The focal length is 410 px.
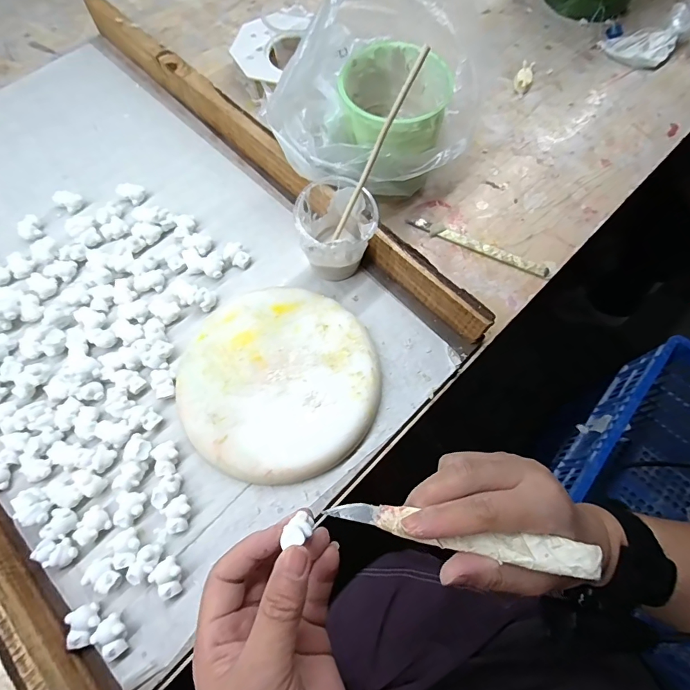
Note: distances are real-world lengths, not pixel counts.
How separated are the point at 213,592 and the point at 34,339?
0.886 ft

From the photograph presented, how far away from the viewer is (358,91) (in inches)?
15.59

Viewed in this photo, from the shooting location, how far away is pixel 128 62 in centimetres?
49.6

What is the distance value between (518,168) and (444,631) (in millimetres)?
472

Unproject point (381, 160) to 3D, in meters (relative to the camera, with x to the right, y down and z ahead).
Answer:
(0.031, -0.159, 0.356)

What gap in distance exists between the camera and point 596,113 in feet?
1.575

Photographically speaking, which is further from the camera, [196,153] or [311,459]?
[196,153]

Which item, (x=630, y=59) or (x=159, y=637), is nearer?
(x=159, y=637)

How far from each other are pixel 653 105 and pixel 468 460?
519 millimetres

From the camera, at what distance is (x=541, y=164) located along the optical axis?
0.452 meters

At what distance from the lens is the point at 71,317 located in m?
0.364

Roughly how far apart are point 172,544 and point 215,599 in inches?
3.89

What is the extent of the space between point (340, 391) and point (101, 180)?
343 mm

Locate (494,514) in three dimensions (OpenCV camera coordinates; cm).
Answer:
(8.1, 9.1, 22.1)

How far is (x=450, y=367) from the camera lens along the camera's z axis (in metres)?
0.359

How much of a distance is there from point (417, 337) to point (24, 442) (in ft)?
1.073

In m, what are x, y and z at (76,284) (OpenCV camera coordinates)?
(-0.243, -0.055, 0.373)

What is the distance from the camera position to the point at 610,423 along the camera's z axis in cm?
77.6

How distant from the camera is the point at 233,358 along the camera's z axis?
0.338 meters

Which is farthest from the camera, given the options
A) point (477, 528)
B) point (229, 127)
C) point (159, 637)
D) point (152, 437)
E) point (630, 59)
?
point (630, 59)

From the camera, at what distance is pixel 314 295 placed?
14.27 inches

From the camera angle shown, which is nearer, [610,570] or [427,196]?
[610,570]

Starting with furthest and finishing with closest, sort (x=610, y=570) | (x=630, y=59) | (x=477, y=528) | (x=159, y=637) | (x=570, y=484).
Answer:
(x=570, y=484)
(x=630, y=59)
(x=159, y=637)
(x=610, y=570)
(x=477, y=528)
